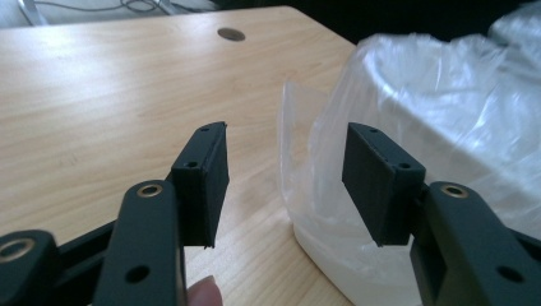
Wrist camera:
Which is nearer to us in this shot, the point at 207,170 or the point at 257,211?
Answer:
The point at 207,170.
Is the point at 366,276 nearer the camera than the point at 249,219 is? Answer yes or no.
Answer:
Yes.
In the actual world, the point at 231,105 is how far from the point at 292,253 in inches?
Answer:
7.6 in.
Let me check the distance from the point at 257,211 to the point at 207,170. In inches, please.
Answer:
6.9 in.
